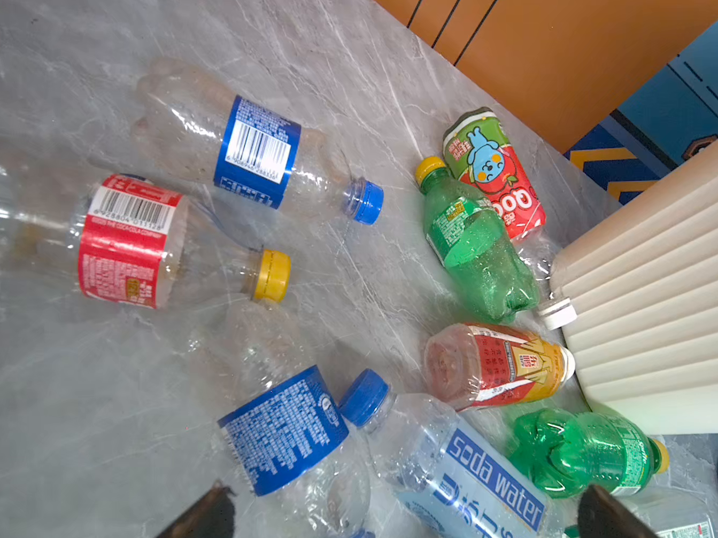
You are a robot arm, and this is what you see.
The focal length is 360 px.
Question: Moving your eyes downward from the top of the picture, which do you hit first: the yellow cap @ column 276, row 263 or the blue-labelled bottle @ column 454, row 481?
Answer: the yellow cap

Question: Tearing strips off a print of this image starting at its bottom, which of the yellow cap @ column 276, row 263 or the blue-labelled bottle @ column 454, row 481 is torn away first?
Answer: the blue-labelled bottle

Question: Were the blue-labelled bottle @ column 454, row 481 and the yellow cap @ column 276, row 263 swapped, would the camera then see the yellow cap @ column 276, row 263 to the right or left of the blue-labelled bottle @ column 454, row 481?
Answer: right

